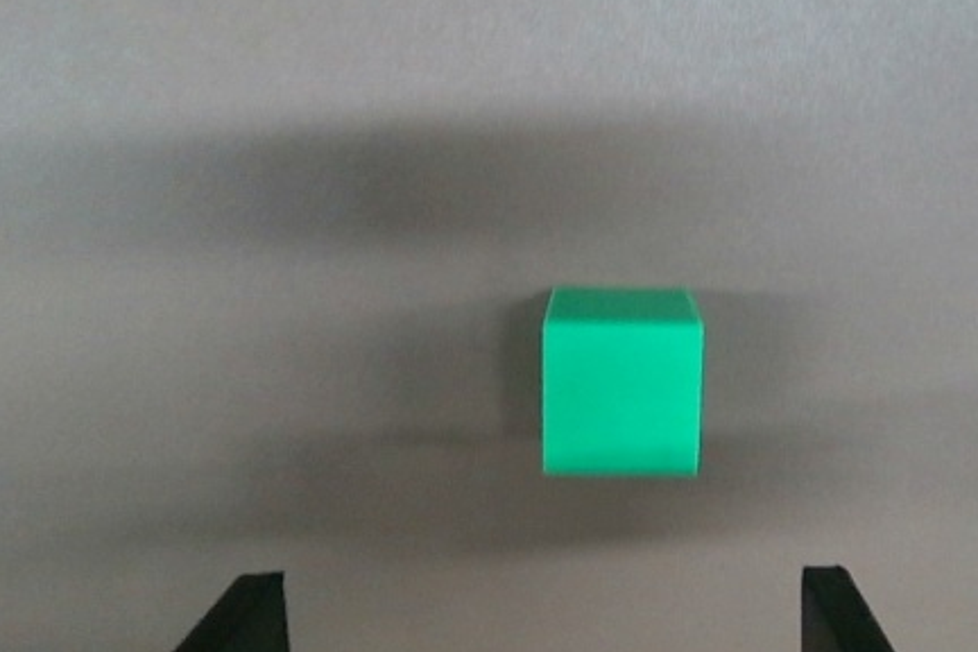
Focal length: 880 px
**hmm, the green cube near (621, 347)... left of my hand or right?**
right

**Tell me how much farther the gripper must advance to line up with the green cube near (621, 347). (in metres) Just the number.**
0.032

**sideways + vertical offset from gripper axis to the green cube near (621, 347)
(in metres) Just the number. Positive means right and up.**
[0.015, 0.039]

